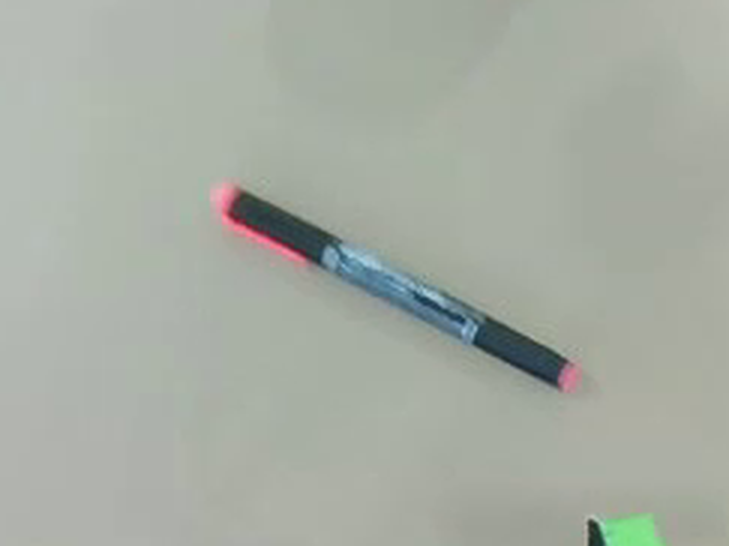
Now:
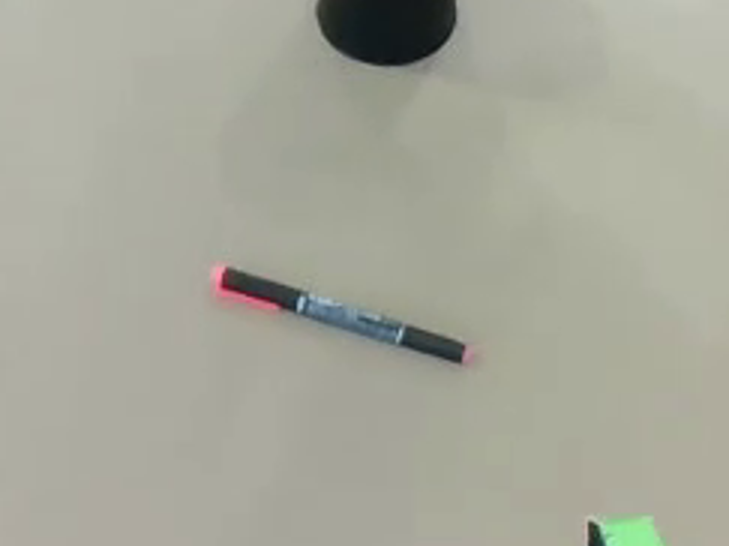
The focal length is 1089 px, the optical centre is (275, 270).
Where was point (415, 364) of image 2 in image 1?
[492, 378]
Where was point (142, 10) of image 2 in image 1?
out of view
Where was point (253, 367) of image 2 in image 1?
[253, 343]
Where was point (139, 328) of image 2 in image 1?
[114, 261]
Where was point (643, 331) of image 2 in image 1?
out of view
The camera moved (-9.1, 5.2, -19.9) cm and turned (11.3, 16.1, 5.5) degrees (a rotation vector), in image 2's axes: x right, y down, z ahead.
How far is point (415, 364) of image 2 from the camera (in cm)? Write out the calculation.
In image 1: (492, 378)
Lens distortion: small
Without the rotation = (492, 378) rotated by (-11.3, -16.1, -5.5) degrees = (205, 592)
Shift in y = 592 − 364 = 228 px
Pixels from centre = 592 − 270 = 322 px
Depth = (focal length × move down − pixels from centre × move ahead) ÷ shift = (1089 × 5.2 − 322 × (-19.9)) ÷ 228 = (5662.8 − (-6407.8)) ÷ 228 = 12070.6 ÷ 228 = 52.9 cm
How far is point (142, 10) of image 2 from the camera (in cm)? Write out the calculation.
In image 1: out of view, so can't triangulate
Estimated depth ≈ 64.2 cm
